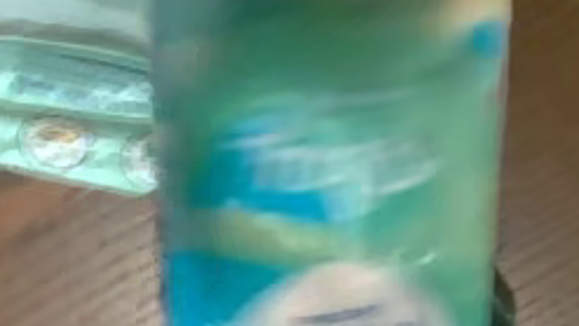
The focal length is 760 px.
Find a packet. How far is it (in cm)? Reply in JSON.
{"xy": [331, 43], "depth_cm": 9.5}
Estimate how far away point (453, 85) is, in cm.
9.9
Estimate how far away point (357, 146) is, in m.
0.10
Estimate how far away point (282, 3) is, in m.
0.10
